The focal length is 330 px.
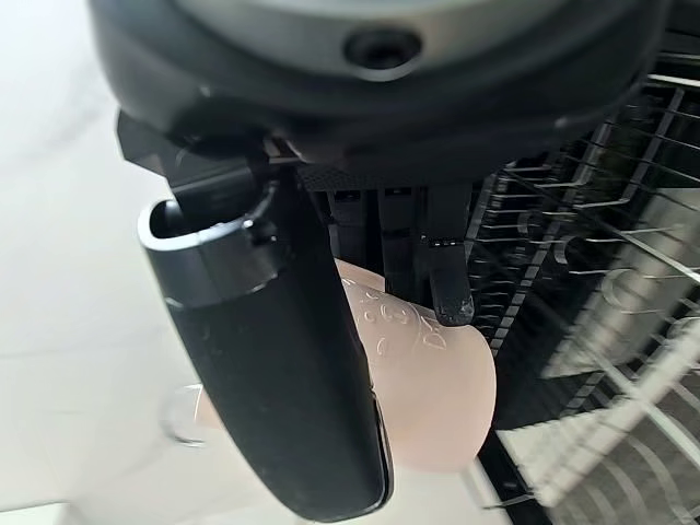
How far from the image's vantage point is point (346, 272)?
0.153 metres

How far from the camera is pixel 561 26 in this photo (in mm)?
39

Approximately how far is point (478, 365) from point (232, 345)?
10.4cm

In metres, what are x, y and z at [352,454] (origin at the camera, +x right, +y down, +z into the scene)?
(0.001, 0.044, 0.080)

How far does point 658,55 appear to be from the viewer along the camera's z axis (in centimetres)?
23.1

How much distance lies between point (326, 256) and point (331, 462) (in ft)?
0.165

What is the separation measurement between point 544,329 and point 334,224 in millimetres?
358

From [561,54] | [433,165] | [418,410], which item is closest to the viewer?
[561,54]

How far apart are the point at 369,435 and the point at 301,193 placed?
6.1 cm

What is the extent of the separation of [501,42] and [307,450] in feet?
0.270

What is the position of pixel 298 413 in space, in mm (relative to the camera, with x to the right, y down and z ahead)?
(-11, 30, 70)

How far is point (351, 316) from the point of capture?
77 mm

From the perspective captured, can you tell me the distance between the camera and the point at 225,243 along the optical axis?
0.053m

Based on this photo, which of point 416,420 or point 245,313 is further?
point 416,420

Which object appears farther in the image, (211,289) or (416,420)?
(416,420)

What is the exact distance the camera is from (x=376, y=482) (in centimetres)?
9.0

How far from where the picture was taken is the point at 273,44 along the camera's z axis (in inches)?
1.57

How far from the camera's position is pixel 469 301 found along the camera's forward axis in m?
0.130

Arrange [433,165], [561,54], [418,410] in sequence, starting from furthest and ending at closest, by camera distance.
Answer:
[418,410] → [433,165] → [561,54]

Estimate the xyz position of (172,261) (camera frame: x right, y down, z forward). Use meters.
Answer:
(-0.029, -0.002, 0.054)

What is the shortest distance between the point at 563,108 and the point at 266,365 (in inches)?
2.53

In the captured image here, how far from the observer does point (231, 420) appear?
70mm

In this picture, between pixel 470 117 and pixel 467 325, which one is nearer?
pixel 470 117
